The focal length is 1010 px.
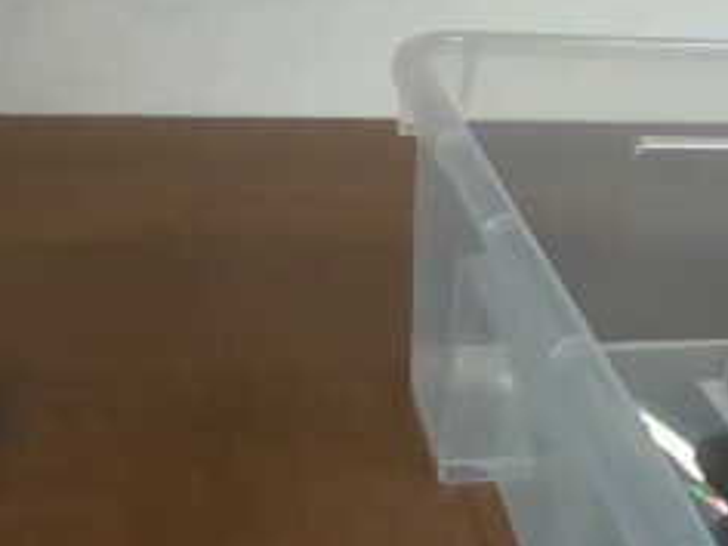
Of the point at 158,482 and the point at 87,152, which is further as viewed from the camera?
the point at 87,152

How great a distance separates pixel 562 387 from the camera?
19.4 cm

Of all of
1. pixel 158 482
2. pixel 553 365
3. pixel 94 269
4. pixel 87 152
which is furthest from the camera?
pixel 87 152

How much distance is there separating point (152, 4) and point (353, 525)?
371 mm

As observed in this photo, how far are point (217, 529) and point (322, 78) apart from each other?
36.4cm

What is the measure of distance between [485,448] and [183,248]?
0.654 ft

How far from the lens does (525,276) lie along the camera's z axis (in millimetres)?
223

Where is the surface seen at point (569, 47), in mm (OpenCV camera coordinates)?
(73, -81, 358)

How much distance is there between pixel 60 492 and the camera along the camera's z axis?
1.117 feet

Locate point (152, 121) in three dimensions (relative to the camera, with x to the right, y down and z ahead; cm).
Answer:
(-13.0, -9.3, 61.3)

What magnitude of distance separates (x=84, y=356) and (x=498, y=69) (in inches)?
7.87

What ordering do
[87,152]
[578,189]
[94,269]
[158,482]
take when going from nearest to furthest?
[158,482] < [578,189] < [94,269] < [87,152]

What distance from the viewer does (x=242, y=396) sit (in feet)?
1.291

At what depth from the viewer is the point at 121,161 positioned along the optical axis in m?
0.563

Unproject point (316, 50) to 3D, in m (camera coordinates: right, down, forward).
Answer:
(-0.030, -0.138, 0.620)

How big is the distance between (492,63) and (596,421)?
196 millimetres

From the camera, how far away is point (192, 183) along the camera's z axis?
547mm

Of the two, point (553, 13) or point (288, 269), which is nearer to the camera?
point (288, 269)

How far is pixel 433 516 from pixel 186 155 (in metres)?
0.304

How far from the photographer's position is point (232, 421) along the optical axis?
0.380m

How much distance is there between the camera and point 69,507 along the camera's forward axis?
0.334 m

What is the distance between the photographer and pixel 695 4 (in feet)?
2.108

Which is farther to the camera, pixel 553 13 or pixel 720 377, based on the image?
pixel 553 13
